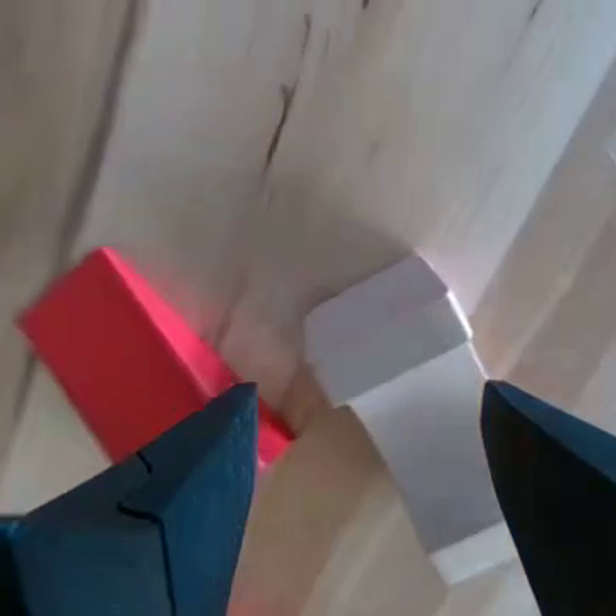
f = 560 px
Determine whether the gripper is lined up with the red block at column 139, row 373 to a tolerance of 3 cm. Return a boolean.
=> false
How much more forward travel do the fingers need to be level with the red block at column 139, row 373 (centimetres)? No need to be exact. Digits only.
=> 1
